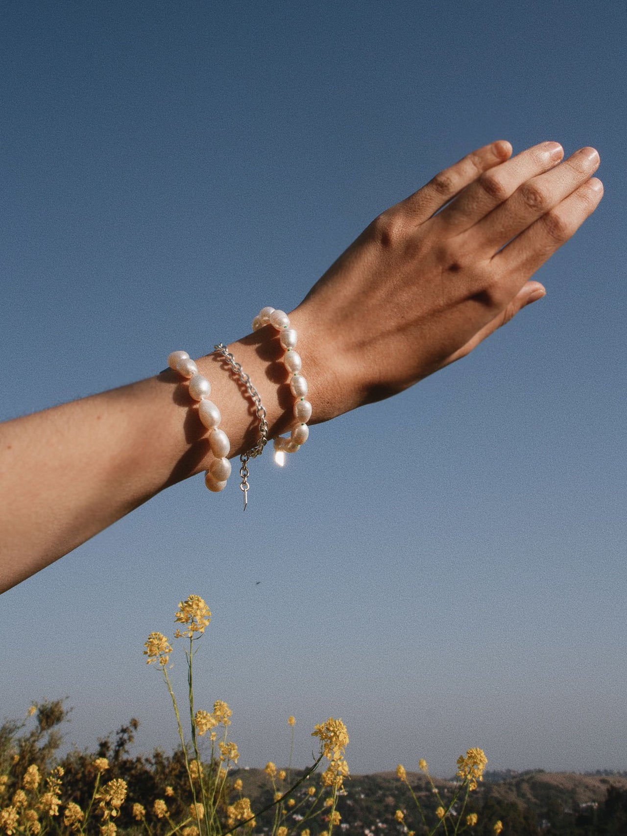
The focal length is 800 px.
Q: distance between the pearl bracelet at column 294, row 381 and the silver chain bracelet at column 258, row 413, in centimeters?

2.4 cm

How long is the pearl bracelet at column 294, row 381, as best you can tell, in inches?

2.7 in

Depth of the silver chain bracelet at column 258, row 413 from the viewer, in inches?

14.7 in

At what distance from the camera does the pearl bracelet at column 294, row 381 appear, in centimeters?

38.3 cm

